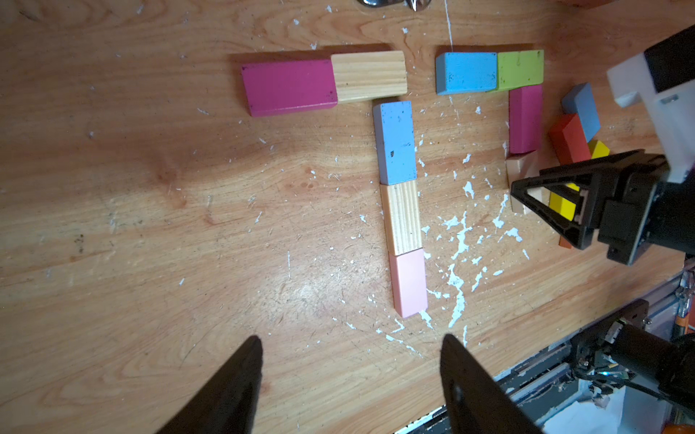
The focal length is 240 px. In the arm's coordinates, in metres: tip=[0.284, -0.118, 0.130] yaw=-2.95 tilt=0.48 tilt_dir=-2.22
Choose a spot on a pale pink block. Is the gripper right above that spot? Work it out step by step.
Pale pink block: at (409, 284)
Going straight down, the gripper lands at: (301, 255)
Gap right in the image ≈ 0.096 m
Gap up in the image ≈ -0.034 m
Image right, in the arm's axes = (cos(yaw), sin(yaw)) = (cos(-2.95), sin(-2.95)) = (-0.982, -0.190)
Image up, in the arm's axes = (-sin(yaw), cos(yaw)) = (0.190, -0.982)
Move = gap right × image right + gap up × image up = 0.096 × (-0.982, -0.190) + (-0.034) × (0.190, -0.982) = (-0.101, 0.015) m
Target = tip + move = (0.284, -0.118) + (-0.101, 0.015) = (0.183, -0.103) m
Length of the move = √((-0.101)² + 0.015²) = 0.102 m
Lined up (within 0.02 m)? 0.102 ≥ 0.02, so no
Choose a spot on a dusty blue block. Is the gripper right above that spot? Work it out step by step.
Dusty blue block: at (394, 133)
Going straight down, the gripper lands at: (301, 255)
Gap right in the image ≈ 0.075 m
Gap up in the image ≈ 0.091 m
Image right, in the arm's axes = (cos(yaw), sin(yaw)) = (cos(-2.95), sin(-2.95)) = (-0.982, -0.190)
Image up, in the arm's axes = (-sin(yaw), cos(yaw)) = (0.190, -0.982)
Move = gap right × image right + gap up × image up = 0.075 × (-0.982, -0.190) + 0.091 × (0.190, -0.982) = (-0.056, -0.104) m
Target = tip + move = (0.284, -0.118) + (-0.056, -0.104) = (0.228, -0.222) m
Length of the move = √((-0.056)² + (-0.104)²) = 0.118 m
Lined up (within 0.02 m)? 0.118 ≥ 0.02, so no
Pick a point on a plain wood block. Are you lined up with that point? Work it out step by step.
Plain wood block: at (370, 74)
Going straight down, the gripper lands at: (301, 255)
Gap right in the image ≈ 0.054 m
Gap up in the image ≈ 0.130 m
Image right, in the arm's axes = (cos(yaw), sin(yaw)) = (cos(-2.95), sin(-2.95)) = (-0.982, -0.190)
Image up, in the arm's axes = (-sin(yaw), cos(yaw)) = (0.190, -0.982)
Move = gap right × image right + gap up × image up = 0.054 × (-0.982, -0.190) + 0.130 × (0.190, -0.982) = (-0.028, -0.138) m
Target = tip + move = (0.284, -0.118) + (-0.028, -0.138) = (0.256, -0.256) m
Length of the move = √((-0.028)² + (-0.138)²) = 0.141 m
Lined up (within 0.02 m)? 0.141 ≥ 0.02, so no
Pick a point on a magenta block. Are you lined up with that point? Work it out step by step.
Magenta block: at (286, 86)
Going straight down, the gripper lands at: (301, 255)
Gap right in the image ≈ -0.008 m
Gap up in the image ≈ 0.117 m
Image right, in the arm's axes = (cos(yaw), sin(yaw)) = (cos(-2.95), sin(-2.95)) = (-0.982, -0.190)
Image up, in the arm's axes = (-sin(yaw), cos(yaw)) = (0.190, -0.982)
Move = gap right × image right + gap up × image up = -0.008 × (-0.982, -0.190) + 0.117 × (0.190, -0.982) = (0.030, -0.113) m
Target = tip + move = (0.284, -0.118) + (0.030, -0.113) = (0.314, -0.231) m
Length of the move = √(0.030² + (-0.113)²) = 0.117 m
Lined up (within 0.02 m)? 0.117 ≥ 0.02, so no
